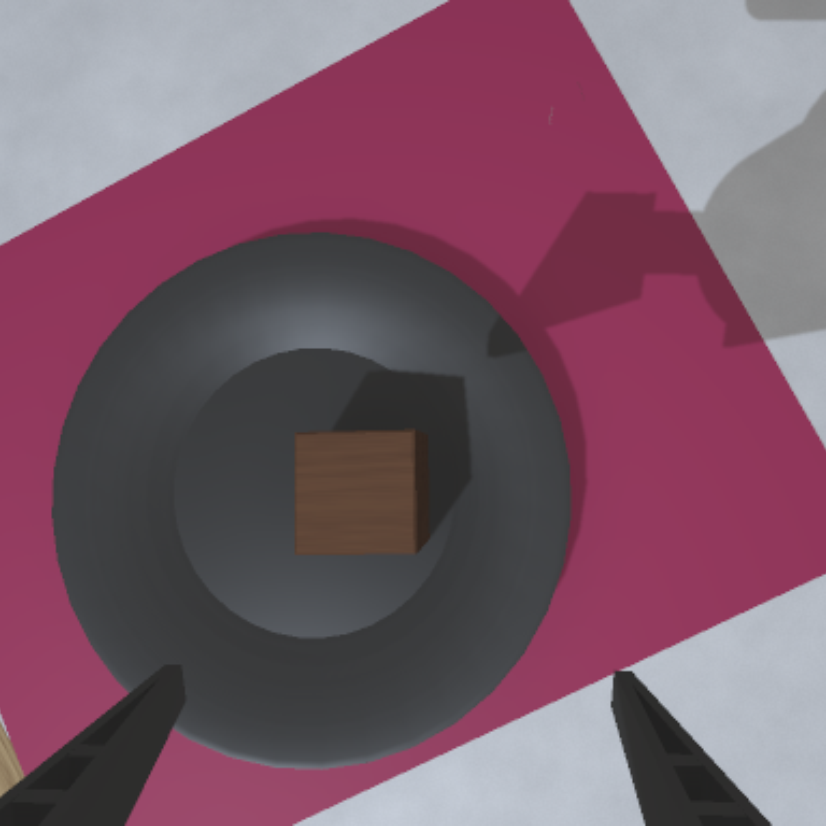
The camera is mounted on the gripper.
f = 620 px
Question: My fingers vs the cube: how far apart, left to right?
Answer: Left by 0.8 inches.

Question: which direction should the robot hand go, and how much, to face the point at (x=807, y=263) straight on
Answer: Right by 6.0 inches / up by 2.7 inches.

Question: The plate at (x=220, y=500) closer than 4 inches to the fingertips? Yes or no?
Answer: No.

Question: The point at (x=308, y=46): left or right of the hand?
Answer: Left.

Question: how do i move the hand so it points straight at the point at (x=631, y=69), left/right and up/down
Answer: Right by 3.3 inches / up by 5.8 inches.

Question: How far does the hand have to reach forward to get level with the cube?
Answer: 3.9 inches.

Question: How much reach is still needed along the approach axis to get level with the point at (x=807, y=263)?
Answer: 6.4 inches.

